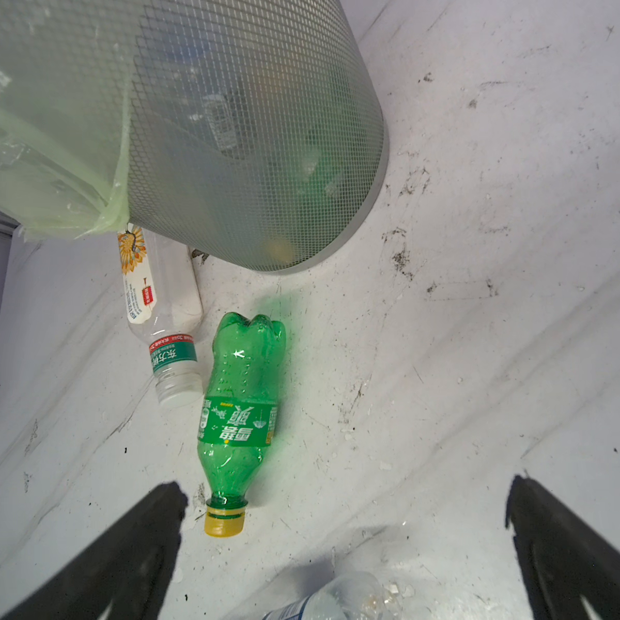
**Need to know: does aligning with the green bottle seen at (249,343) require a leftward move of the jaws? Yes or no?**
yes

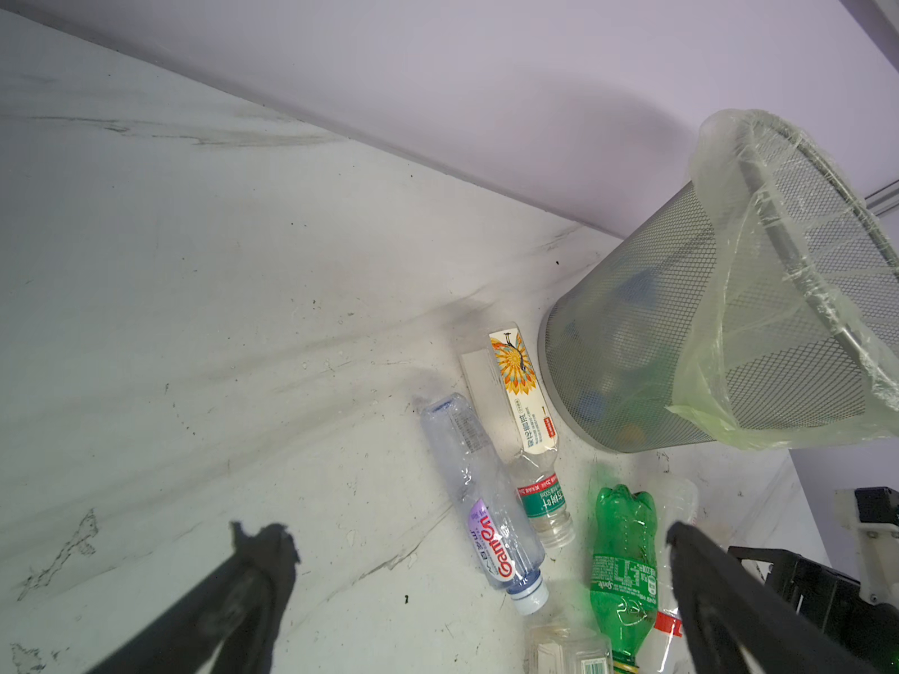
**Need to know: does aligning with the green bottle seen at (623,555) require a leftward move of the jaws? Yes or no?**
no

